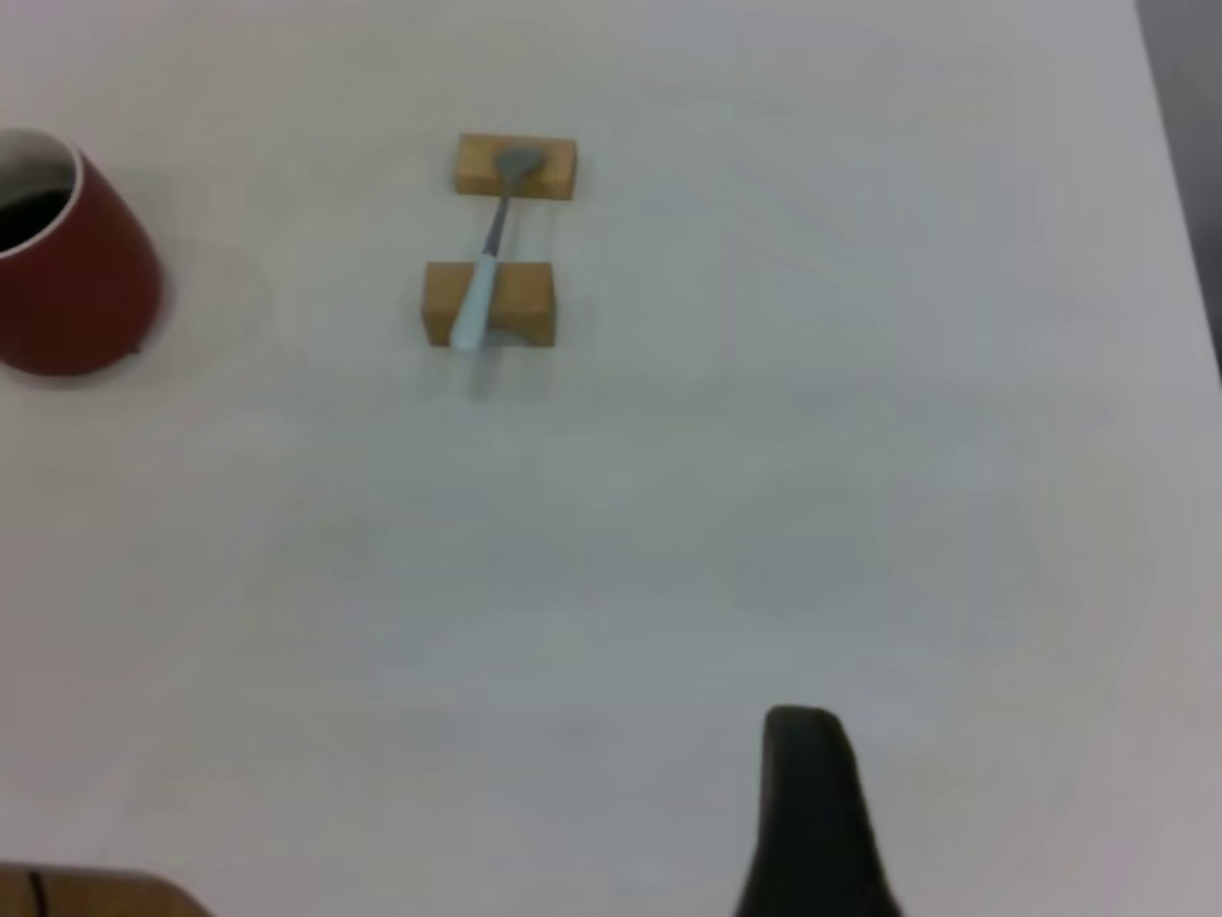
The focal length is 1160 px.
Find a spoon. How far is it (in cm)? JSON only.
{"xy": [520, 161], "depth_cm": 58.8}
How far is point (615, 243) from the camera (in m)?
0.585
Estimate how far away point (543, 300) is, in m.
0.533
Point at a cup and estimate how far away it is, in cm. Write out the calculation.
Pixel: (83, 287)
Edges: (82, 153), (82, 373)
Size in pixels = 373 - 153 = 220 px
Physical size ≈ 10.0 cm
Distance from the camera = focal length × physical size / size in pixels = 1160 × 10.0 / 220 = 52.7 cm
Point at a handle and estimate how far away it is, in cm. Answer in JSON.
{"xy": [468, 329], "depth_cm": 52.0}
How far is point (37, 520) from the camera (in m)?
0.511
